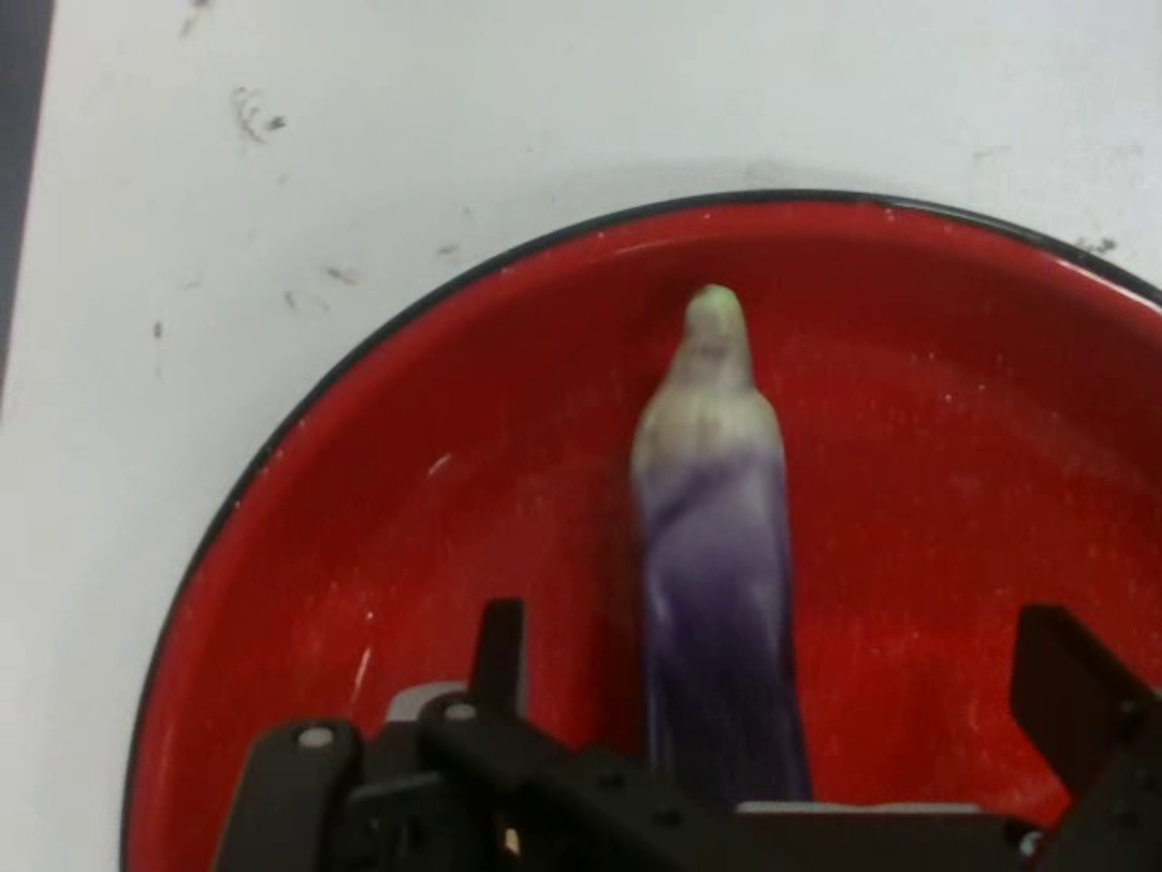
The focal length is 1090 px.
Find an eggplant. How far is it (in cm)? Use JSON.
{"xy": [723, 725], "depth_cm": 19.1}
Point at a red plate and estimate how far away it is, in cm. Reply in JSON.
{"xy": [957, 364], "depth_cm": 21.6}
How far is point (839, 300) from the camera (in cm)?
21.5
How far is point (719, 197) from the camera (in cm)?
20.5
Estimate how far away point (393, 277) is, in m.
0.246
